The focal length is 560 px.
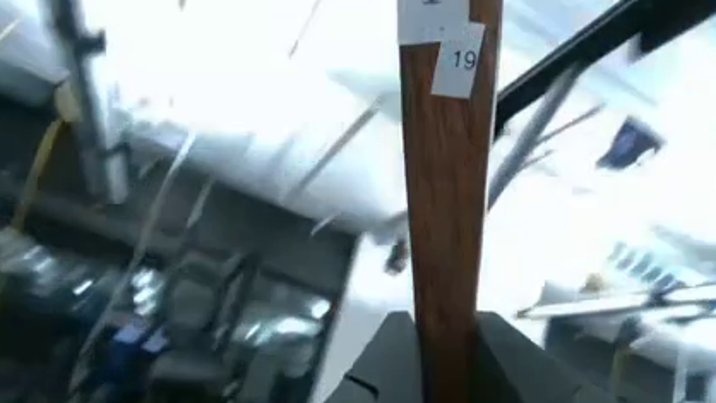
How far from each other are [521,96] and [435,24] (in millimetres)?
763

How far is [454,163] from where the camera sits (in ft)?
0.30

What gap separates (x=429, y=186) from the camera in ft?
0.30

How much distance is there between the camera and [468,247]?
9.3 cm

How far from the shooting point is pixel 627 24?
604mm

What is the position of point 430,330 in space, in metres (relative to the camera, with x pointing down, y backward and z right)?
(0.022, -0.094, 0.013)

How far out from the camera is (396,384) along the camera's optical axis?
0.237ft

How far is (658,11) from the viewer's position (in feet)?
1.86

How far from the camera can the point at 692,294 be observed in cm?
285.4

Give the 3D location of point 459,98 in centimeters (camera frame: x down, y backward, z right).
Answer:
(-1.6, -9.0, 1.7)

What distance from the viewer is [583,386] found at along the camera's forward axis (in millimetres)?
70

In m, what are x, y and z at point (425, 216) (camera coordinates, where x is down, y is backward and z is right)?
(0.003, -0.094, 0.012)

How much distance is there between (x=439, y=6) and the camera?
8.8 cm
